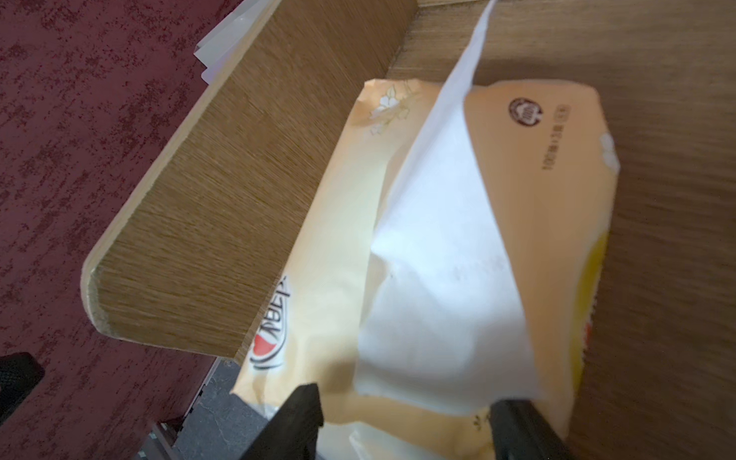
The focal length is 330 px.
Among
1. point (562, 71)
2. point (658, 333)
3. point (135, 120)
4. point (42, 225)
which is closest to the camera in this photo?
point (658, 333)

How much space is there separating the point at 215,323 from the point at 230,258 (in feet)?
0.103

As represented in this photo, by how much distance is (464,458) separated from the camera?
89 mm

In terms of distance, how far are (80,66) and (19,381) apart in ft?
1.442

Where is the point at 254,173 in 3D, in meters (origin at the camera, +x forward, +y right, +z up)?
(0.173, -0.056, 0.027)

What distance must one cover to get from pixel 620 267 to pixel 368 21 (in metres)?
0.186

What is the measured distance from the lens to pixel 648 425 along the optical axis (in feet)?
0.315

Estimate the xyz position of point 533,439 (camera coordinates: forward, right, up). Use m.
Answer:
(0.072, 0.037, -0.043)

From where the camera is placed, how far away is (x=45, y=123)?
458 millimetres

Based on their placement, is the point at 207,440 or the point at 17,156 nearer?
the point at 17,156

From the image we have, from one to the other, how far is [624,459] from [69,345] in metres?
0.685

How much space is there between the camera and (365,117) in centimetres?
13.8

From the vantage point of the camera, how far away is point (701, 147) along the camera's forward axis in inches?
4.52

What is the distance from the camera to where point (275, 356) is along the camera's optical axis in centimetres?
11.6

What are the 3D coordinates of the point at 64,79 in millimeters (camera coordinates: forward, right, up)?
(460, -386, 181)

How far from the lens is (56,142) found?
18.58 inches

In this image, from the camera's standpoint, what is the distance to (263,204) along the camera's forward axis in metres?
0.182

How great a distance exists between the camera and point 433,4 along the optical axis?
230mm

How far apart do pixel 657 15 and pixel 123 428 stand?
84.6 cm

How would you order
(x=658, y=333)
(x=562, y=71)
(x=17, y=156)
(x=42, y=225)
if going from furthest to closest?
(x=42, y=225)
(x=17, y=156)
(x=562, y=71)
(x=658, y=333)

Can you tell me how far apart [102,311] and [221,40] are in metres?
0.442

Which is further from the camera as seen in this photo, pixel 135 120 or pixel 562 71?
pixel 135 120
